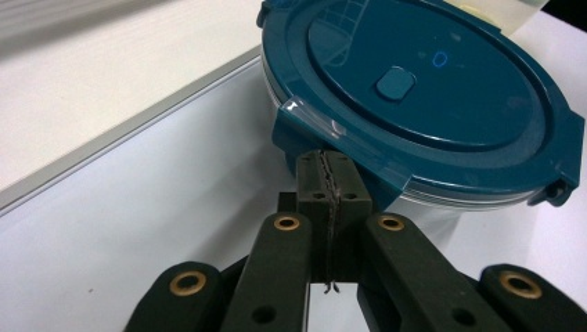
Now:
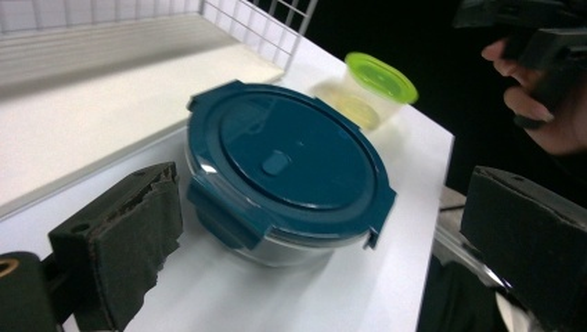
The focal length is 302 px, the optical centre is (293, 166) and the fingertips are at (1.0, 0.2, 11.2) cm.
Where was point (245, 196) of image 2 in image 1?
[361, 133]
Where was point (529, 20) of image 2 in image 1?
out of view
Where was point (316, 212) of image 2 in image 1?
[468, 152]
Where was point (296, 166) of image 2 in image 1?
[426, 87]
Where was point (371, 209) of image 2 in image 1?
[551, 145]
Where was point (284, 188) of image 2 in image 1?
[415, 119]
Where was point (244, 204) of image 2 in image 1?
[362, 144]
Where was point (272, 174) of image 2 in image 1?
[393, 100]
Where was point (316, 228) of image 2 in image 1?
[475, 177]
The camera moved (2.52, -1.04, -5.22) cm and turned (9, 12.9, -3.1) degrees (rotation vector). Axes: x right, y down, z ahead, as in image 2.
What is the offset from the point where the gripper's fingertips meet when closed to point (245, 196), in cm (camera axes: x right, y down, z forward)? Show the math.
In image 1: (361, 133)
Lens distortion: small
Without the rotation = (361, 133) rotated by (-9, -12.9, 3.1) degrees = (292, 183)
Shift in x = 292 - 245 = 47 px
Pixels from centre = 292 - 293 = -1 px
Depth = (focal length × move right - pixels from centre × move ahead) / shift = (302 × 2.52 - (-1) × (-5.22)) / 47 = (761.04 - 5.22) / 47 = 755.82 / 47 = 16.1 cm
Right of the camera = (x - centre x) × depth / focal length = (245 - 293) × 16.1 / 302 = -2.6 cm
Down from the camera = (y - centre y) × depth / focal length = (196 - 166) × 16.1 / 302 = 1.6 cm
From the fingertips = (right, down, depth) - fingertips = (-2.6, 1.6, 16.1) - (1.0, 0.2, 11.2) = (-3.6, 1.4, 4.9) cm
Between the fingers? no
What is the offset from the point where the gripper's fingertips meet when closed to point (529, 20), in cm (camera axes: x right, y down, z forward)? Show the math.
In image 1: out of view, so can't triangulate
Depth by eye ≈ 24.5 cm
Right of the camera ≈ 19.4 cm
Down from the camera ≈ -12.0 cm
From the fingertips = (right, down, depth) - fingertips = (19.4, -12.0, 24.5) - (1.0, 0.2, 11.2) = (18.4, -12.2, 13.3) cm
Between the fingers? no
